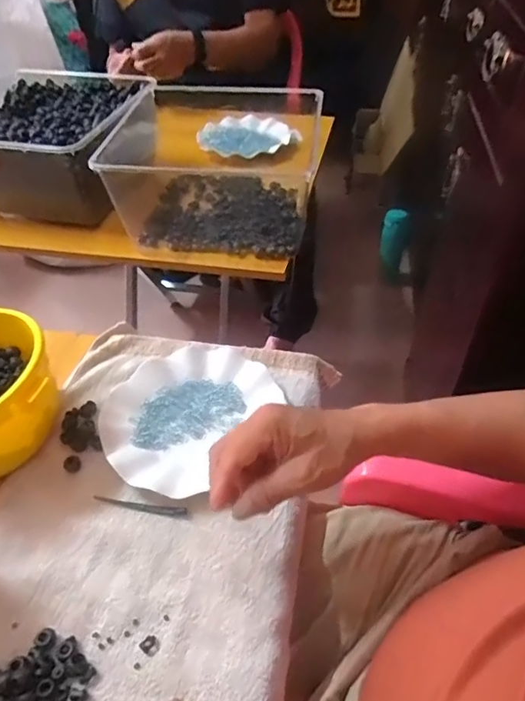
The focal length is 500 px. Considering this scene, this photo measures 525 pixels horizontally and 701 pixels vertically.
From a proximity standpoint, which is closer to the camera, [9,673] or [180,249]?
[9,673]

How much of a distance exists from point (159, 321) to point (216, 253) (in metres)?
0.692

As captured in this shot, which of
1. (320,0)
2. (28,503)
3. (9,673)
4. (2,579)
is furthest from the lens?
(320,0)

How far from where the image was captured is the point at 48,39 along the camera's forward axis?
1270 millimetres

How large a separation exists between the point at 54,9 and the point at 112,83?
856 mm

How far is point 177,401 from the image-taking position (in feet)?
1.807

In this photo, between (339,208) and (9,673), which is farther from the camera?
(339,208)

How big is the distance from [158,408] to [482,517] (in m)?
0.349

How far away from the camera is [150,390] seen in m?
0.553

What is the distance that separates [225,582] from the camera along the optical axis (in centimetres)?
41.6

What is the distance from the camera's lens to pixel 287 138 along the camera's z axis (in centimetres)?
106.9

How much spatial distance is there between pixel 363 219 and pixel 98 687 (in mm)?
1466

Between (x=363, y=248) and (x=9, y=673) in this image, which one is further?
(x=363, y=248)

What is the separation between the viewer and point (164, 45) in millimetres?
1101

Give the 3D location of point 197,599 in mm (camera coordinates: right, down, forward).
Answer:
(-52, 205, 408)

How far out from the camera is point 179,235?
2.593ft

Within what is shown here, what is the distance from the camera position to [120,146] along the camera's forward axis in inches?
41.37

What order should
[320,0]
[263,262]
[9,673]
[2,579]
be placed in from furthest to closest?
[320,0] → [263,262] → [2,579] → [9,673]

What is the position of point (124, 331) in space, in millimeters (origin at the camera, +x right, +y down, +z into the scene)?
(-175, -23, 651)

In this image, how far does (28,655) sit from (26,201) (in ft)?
2.249

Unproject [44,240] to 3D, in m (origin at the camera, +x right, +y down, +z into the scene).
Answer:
(-0.350, -0.175, 0.832)

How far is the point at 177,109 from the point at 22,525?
0.940 meters

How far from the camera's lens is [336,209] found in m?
1.605
